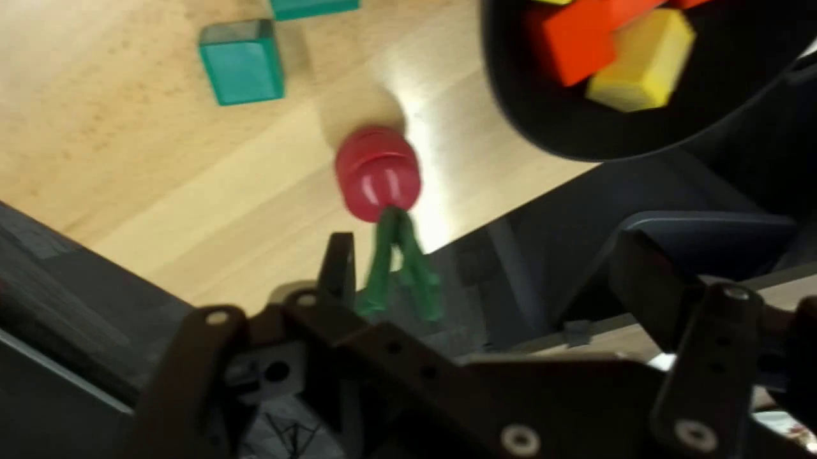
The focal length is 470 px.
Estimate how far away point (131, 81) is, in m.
0.25
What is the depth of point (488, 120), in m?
0.30
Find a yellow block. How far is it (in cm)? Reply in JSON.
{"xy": [634, 83], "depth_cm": 23.0}
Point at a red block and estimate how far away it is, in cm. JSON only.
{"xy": [569, 29], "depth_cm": 22.0}
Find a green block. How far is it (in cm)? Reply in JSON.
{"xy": [237, 43], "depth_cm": 21.9}
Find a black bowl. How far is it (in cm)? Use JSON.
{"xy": [756, 32], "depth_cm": 23.8}
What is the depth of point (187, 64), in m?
0.24
